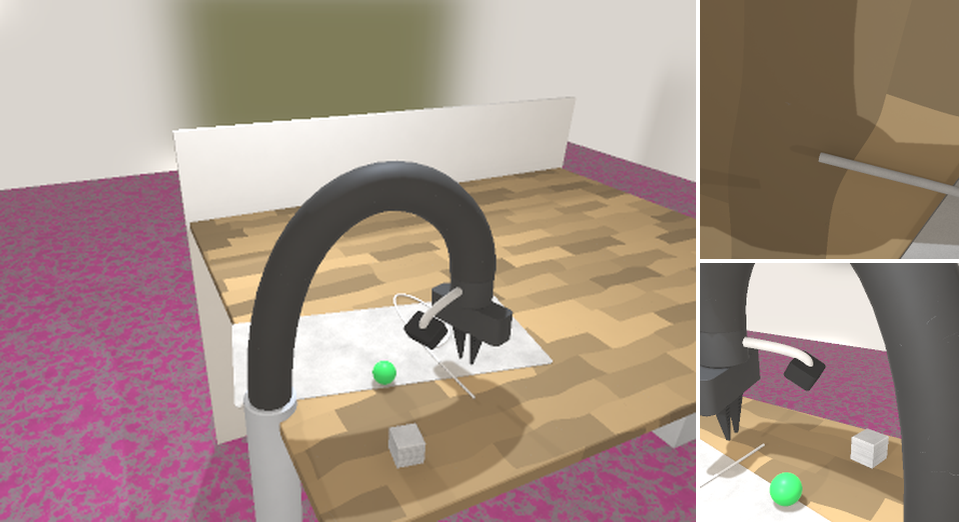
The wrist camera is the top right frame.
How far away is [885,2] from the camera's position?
142mm

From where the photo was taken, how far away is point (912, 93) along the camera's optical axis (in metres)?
0.154

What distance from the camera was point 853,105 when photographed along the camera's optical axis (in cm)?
16.3

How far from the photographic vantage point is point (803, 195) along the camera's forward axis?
19.1 cm

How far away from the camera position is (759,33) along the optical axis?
16.0 cm

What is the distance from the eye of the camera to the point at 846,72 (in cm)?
15.7

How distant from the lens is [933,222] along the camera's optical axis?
177 millimetres

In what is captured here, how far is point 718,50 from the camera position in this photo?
0.548ft

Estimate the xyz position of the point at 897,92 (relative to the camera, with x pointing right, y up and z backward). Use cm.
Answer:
(2.9, 1.6, -15.6)

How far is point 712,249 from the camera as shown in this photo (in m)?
0.222
